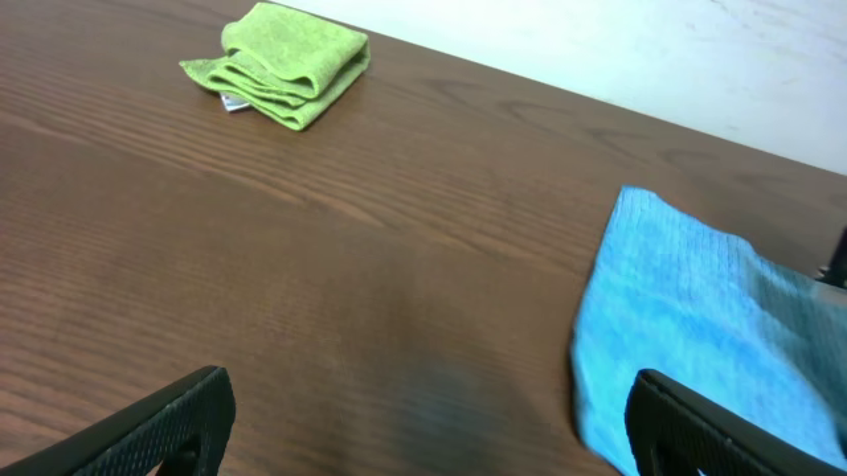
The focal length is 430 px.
Q1. The green cloth seen at <295, 60>: how far in front of the fingers, along the direction the hand points? Tell me briefly.
A1. 350 mm or so.

Q2. From the hand camera, give the green cloth seen at <295, 60>'s vertical offset from the gripper centerline. Tell me briefly.
A2. Just 48 mm up.

Q3. In its own camera frame, must the tool tip rise or drop to point straight at the small tag seen at <233, 103>? Answer in a sentence.
A3. Nudge it up.

Q4. am i left of the small tag seen at <233, 103>
A4. no

Q5. What is the depth gap between the gripper fingertips and the small tag seen at <233, 103>, along the approach direction only? Tell me briefly.
A5. Estimated 308 mm.

Q6. right shift needed to reach the blue cloth seen at <698, 312>?
A6. yes

